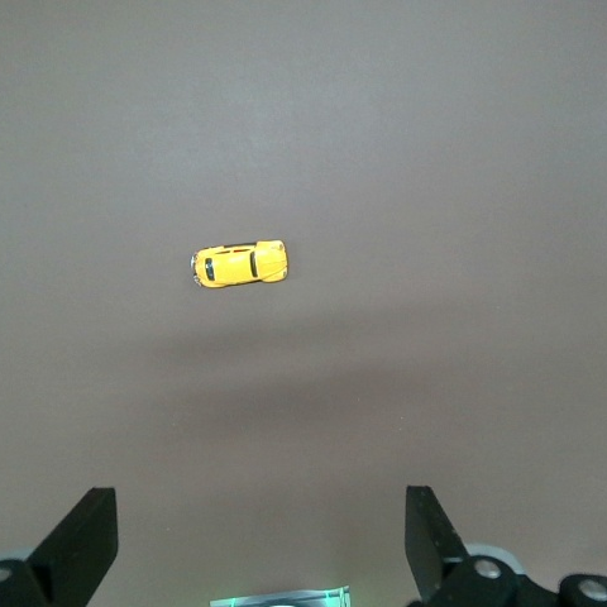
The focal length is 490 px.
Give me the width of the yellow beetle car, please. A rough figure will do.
roughly 4 centimetres
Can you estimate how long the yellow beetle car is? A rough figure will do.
roughly 11 centimetres
